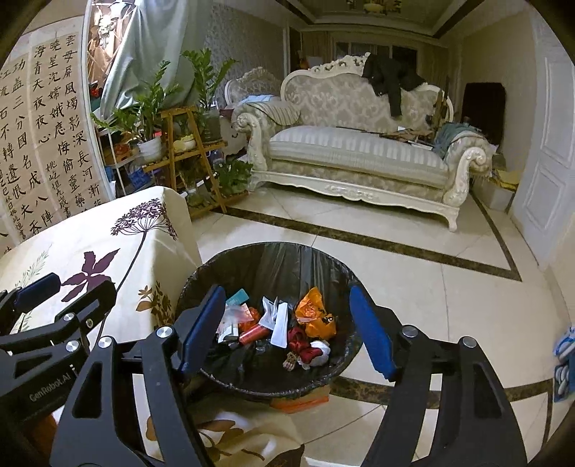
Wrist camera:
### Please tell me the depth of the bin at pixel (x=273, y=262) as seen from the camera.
39.7 centimetres or so.

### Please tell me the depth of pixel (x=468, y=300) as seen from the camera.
82.0 centimetres or so.

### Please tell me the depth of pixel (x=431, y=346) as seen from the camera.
6.2 centimetres or so.

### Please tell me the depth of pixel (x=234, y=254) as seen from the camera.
38.8 centimetres or so.

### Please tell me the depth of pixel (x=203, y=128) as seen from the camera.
118.2 centimetres or so.

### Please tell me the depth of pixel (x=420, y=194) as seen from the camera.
128.1 centimetres or so.

